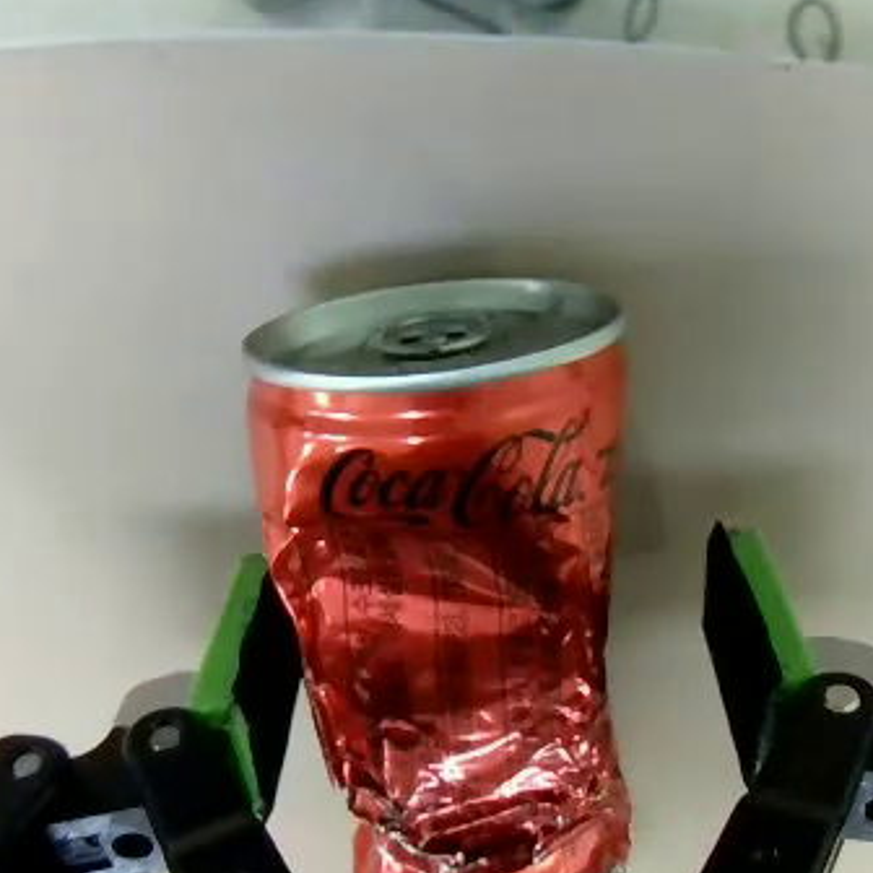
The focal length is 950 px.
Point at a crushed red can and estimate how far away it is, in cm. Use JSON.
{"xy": [432, 422], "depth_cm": 10.4}
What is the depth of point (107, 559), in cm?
16.4
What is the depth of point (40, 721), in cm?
17.5
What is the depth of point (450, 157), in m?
0.14
